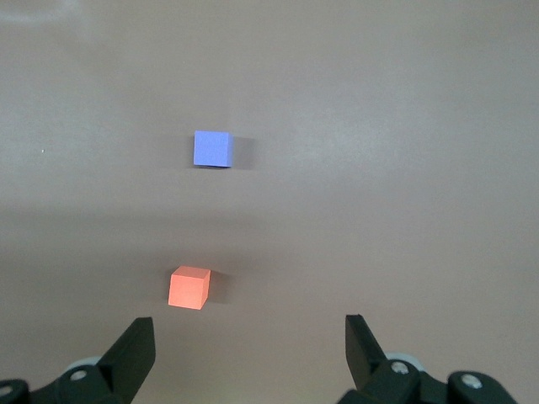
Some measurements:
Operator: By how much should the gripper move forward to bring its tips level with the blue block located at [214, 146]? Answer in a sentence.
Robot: Only counting the approach direction, the blue block located at [214, 146] is forward of the fingertip plane by 42.7 centimetres.
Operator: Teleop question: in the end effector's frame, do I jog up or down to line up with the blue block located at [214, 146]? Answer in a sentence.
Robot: In the gripper's own frame, pointing straight at the blue block located at [214, 146] requires the gripper to move up.
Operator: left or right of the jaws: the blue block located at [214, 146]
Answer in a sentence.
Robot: Relative to the gripper, the blue block located at [214, 146] is on the left.
